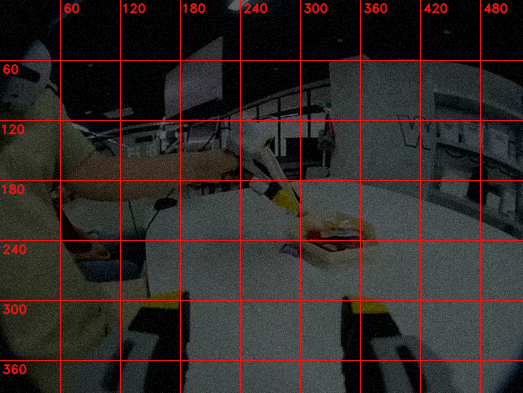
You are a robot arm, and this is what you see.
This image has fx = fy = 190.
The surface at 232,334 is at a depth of 7 in.
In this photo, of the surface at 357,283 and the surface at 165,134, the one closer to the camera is the surface at 357,283.
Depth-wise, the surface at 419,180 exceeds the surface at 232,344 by 62 in.
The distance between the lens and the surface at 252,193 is 33 in.
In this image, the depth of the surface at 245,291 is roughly 10 in.
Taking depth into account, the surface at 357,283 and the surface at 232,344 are 8 in apart.
